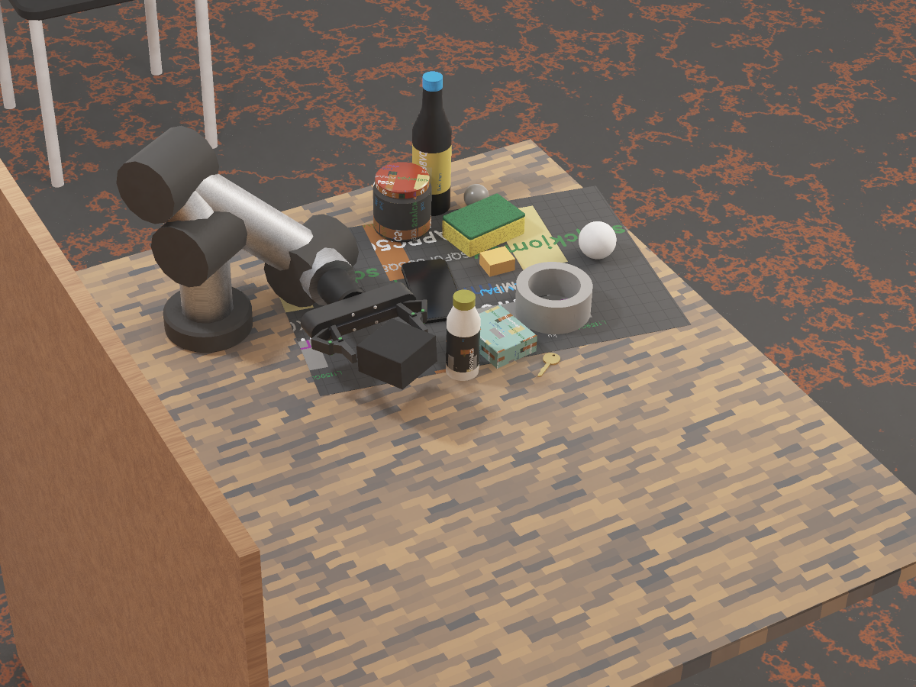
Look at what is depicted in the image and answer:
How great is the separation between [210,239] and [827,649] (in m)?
1.371

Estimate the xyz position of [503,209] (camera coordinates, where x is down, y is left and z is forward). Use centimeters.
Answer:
(-20.4, -6.9, 278.4)

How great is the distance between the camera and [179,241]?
2456 millimetres

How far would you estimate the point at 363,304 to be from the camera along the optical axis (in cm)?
249.6

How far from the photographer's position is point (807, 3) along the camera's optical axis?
498.6 centimetres

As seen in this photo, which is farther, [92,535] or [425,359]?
[425,359]

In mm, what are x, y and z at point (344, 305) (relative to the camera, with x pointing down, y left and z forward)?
(-52, 155, 2495)

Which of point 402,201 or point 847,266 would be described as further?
point 847,266

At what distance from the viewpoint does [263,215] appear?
2528mm

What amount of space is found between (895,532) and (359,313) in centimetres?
76.4

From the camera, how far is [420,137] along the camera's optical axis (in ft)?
9.025

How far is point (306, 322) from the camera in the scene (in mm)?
2477

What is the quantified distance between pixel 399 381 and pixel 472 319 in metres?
0.148

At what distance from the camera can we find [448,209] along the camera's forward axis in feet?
9.341

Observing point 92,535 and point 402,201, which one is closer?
point 92,535

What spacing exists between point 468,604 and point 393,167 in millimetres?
820

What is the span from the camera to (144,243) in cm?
405.1
